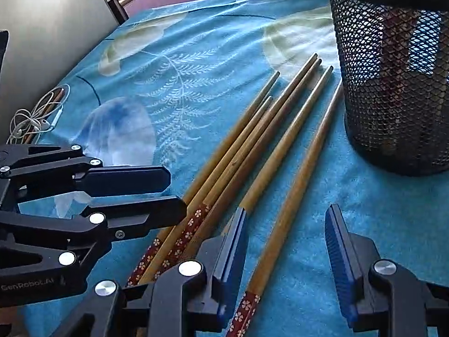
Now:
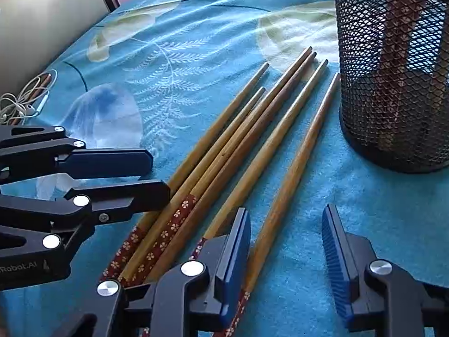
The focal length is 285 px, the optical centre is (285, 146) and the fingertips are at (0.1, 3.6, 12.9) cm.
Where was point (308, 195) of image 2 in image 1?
[315, 201]
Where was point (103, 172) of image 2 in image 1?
[120, 190]
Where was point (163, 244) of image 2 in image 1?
[178, 251]
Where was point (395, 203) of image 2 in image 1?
[399, 206]
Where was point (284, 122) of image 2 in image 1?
[291, 131]
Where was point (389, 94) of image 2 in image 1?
[388, 101]
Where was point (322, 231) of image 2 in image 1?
[326, 233]
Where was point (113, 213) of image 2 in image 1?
[129, 230]
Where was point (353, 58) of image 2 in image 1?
[353, 67]
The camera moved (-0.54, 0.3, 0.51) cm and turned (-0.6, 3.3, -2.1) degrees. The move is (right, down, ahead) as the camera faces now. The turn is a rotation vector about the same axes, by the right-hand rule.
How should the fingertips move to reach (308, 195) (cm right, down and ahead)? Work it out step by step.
Match in image 1: (315, 201)
Lens distortion: small
With the camera's turn undone = (315, 201) rotated by (0.6, -3.3, 2.1) degrees = (296, 198)
Shift in x = 296 - 308 = -12 px
Pixels from centre = 296 - 285 = 11 px
Depth = (focal length · move right - pixels from centre · move ahead) / shift = (285 · (-0.54) - 11 · 0.51) / (-12) = (-153.9 - 5.61) / (-12) = -159.51 / (-12) = 13.3 cm
Right of the camera = (x - centre x) · depth / focal length = (308 - 285) · 13.3 / 285 = 1.1 cm
Down from the camera = (y - centre y) · depth / focal length = (195 - 146) · 13.3 / 285 = 2.3 cm
From the fingertips = (right, down, depth) - fingertips = (1.1, 2.3, 13.3) - (0.1, 3.6, 12.9) = (1.0, -1.3, 0.4) cm
Between the fingers? maybe
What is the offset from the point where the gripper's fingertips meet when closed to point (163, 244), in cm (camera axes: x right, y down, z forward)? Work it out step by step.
Match in image 1: (178, 251)
Lens distortion: too large to triangulate
Depth by eye ≈ 13.0 cm
Right of the camera ≈ -6.2 cm
Down from the camera ≈ 5.0 cm
From the fingertips = (right, down, depth) - fingertips = (-6.2, 5.0, 13.0) - (0.1, 3.6, 12.9) = (-6.3, 1.4, 0.1) cm
Between the fingers? no
